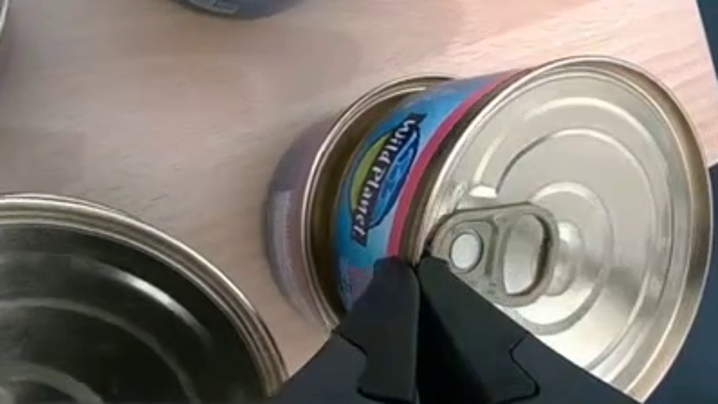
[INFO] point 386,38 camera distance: 8.2in
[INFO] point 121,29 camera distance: 6.6in
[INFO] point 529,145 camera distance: 4.9in
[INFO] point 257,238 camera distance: 7.3in
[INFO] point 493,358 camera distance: 2.7in
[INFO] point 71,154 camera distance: 6.4in
